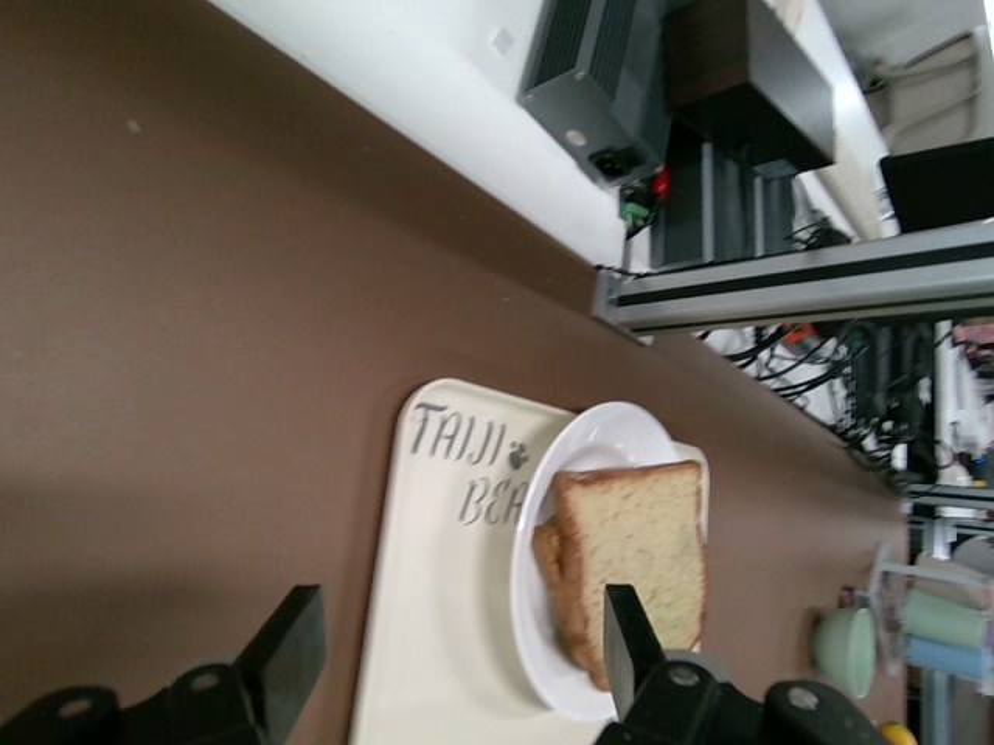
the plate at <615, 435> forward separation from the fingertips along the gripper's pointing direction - 11.6 in
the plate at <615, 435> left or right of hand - right
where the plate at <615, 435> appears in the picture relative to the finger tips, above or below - above
